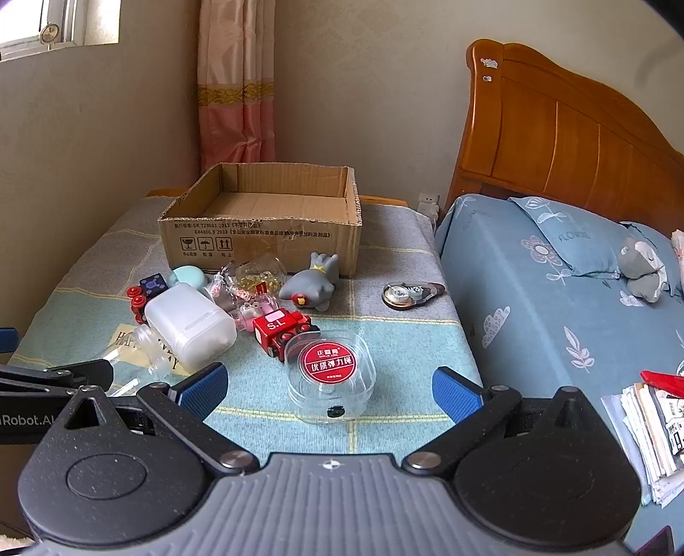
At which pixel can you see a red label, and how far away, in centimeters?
(330, 377), 24.8 centimeters

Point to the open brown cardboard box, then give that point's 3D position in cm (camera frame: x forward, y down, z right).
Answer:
[265,223], at (35.6, -8.1, -7.5)

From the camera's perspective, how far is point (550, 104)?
83.1cm

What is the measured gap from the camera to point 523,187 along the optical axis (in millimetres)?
990

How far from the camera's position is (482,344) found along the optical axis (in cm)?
75.0

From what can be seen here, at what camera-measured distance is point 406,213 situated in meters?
0.586

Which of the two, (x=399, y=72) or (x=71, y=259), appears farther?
(x=399, y=72)

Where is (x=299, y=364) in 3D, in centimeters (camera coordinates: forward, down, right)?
(25.8, 5.8, -2.6)

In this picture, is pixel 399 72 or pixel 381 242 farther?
pixel 399 72

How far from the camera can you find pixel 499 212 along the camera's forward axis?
3.048 feet

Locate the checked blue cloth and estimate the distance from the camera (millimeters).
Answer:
[406,342], 337 millimeters

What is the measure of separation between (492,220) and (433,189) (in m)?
0.429

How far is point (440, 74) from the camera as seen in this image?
932mm

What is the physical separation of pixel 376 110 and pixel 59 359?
1202 millimetres

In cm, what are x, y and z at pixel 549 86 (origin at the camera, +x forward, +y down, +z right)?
(80.2, -78.7, 83.2)

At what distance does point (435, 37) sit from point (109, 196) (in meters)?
1.162

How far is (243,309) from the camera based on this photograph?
31.5 cm

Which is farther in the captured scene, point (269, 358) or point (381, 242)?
point (381, 242)

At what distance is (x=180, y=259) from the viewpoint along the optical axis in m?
0.384

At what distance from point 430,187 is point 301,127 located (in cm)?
57.7
